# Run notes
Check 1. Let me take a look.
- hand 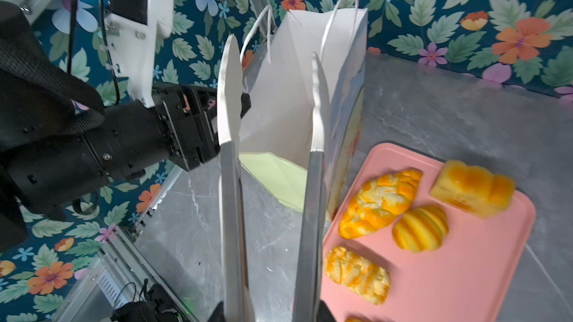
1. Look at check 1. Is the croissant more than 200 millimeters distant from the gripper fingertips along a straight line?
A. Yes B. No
A.
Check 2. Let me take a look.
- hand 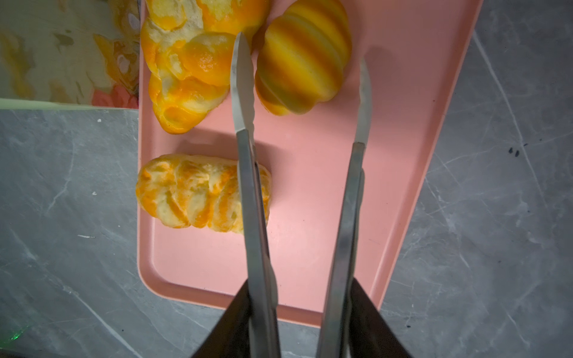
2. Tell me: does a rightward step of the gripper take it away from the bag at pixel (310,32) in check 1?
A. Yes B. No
B.
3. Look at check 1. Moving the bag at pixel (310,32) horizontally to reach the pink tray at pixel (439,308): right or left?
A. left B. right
B.
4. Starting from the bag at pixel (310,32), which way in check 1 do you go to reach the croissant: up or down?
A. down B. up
A.
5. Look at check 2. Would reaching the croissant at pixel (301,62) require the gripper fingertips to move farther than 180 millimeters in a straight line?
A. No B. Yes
A.
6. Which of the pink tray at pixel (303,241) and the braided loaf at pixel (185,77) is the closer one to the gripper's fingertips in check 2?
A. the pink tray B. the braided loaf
A.
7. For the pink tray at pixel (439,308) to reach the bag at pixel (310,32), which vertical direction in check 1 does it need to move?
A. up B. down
A.
